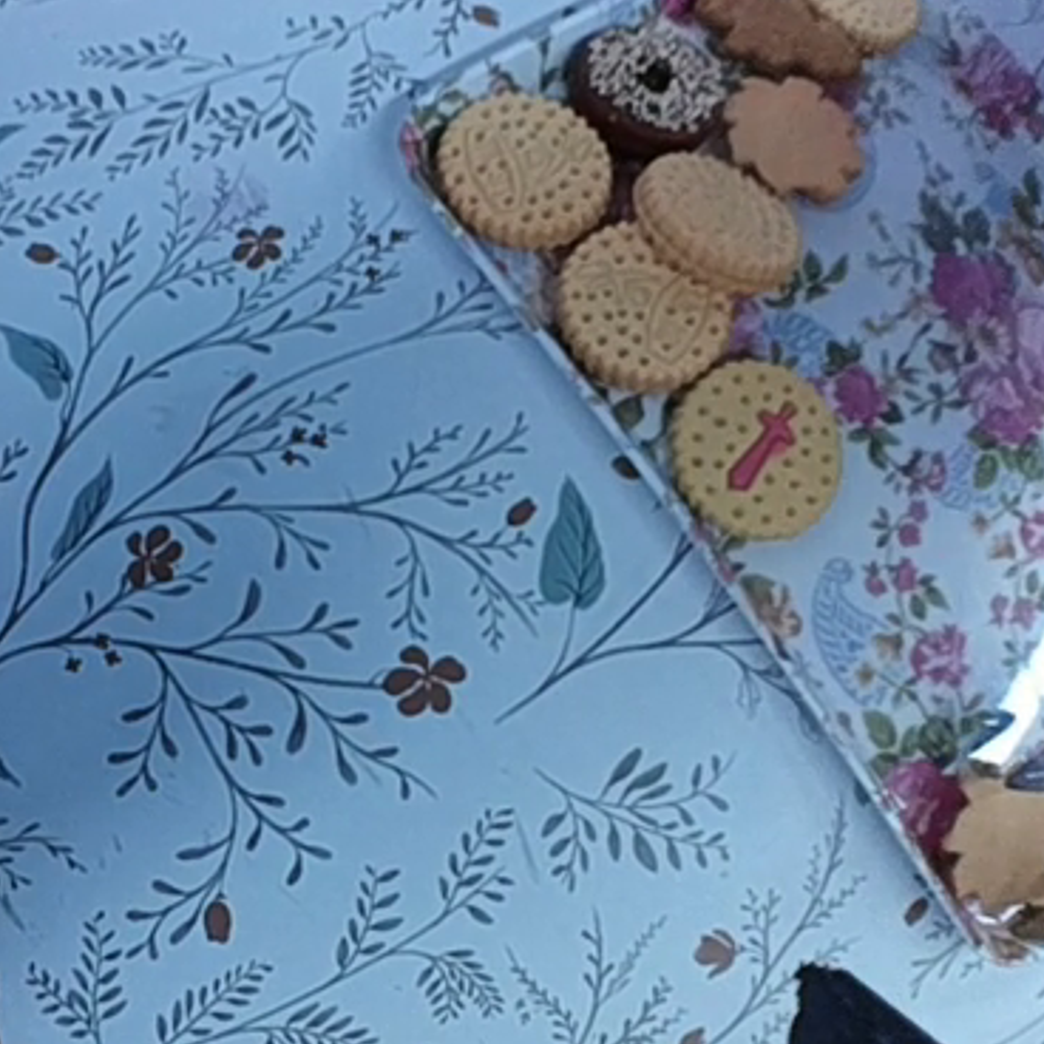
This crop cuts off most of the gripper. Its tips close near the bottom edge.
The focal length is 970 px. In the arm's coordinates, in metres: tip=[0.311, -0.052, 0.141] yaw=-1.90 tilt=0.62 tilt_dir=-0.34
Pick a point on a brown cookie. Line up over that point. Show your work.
Brown cookie: at (792, 134)
Going straight down, the gripper lands at: (391, 855)
Offset right in the picture ≈ 0.117 m
Offset up in the picture ≈ 0.196 m
Picture right, in the arm's axes = (cos(yaw), sin(yaw)) = (cos(-1.90), sin(-1.90)) = (-0.323, -0.946)
Picture up, in the arm's axes = (-sin(yaw), cos(yaw)) = (0.946, -0.323)
Move = offset right · picture right + offset up · picture up = 0.117 · (-0.323, -0.946) + 0.196 · (0.946, -0.323) = (0.148, -0.174) m
Target = tip + move = (0.311, -0.052) + (0.148, -0.174) = (0.459, -0.226) m
Distance to move = √(0.148² + (-0.174)²) = 0.228 m
Lined up already (within 0.02 m)? 0.228 ≥ 0.02, so no
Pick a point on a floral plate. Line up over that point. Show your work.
Floral plate: at (988, 316)
Going straight down, the gripper lands at: (391, 855)
Offset right in the picture ≈ 0.183 m
Offset up in the picture ≈ 0.148 m
Picture right, in the arm's axes = (cos(yaw), sin(yaw)) = (cos(-1.90), sin(-1.90)) = (-0.323, -0.946)
Picture up, in the arm's axes = (-sin(yaw), cos(yaw)) = (0.946, -0.323)
Move = offset right · picture right + offset up · picture up = 0.183 · (-0.323, -0.946) + 0.148 · (0.946, -0.323) = (0.081, -0.221) m
Target = tip + move = (0.311, -0.052) + (0.081, -0.221) = (0.392, -0.273) m
Distance to move = √(0.081² + (-0.221)²) = 0.235 m
Lined up already (within 0.02 m)? 0.235 ≥ 0.02, so no
